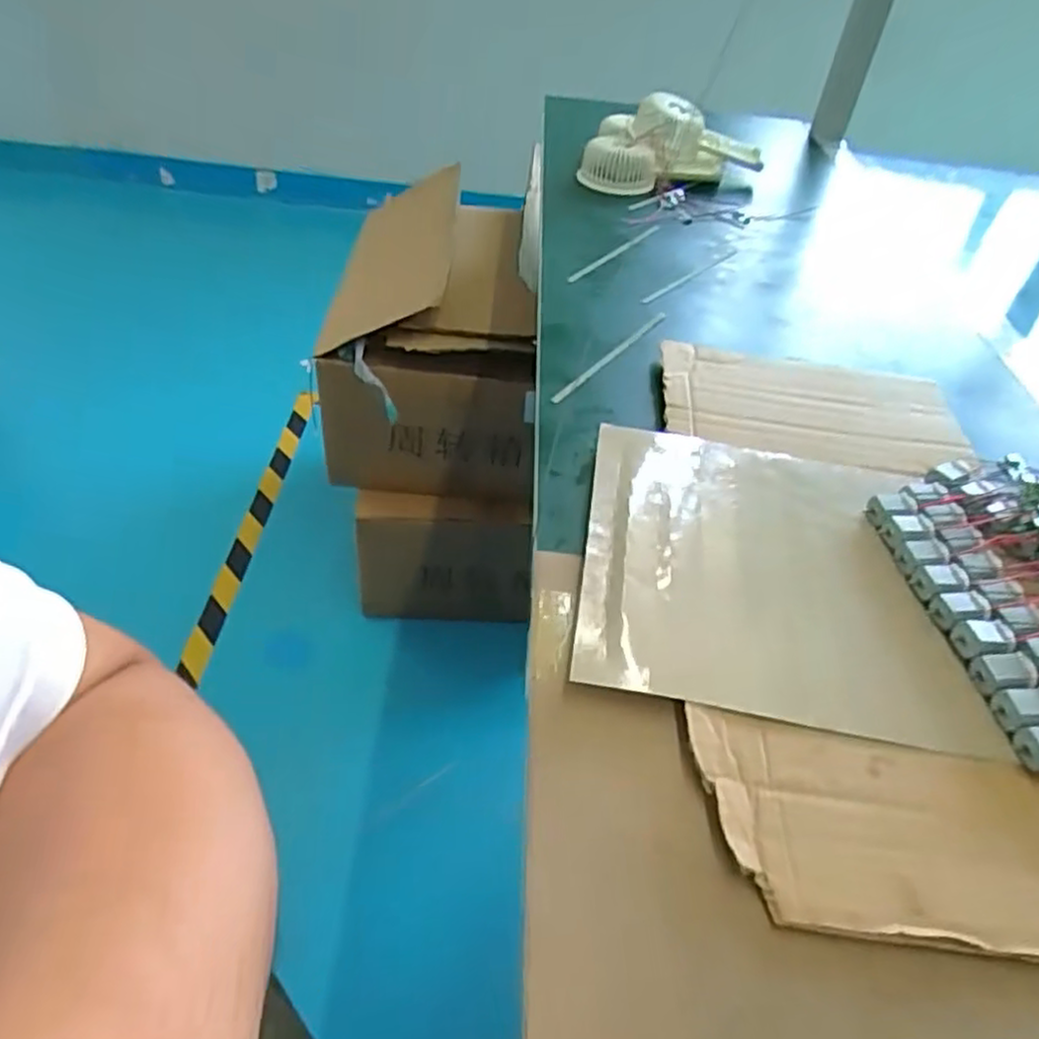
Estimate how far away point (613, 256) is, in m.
0.713
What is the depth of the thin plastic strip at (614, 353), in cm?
57.2
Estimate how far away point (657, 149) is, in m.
0.814
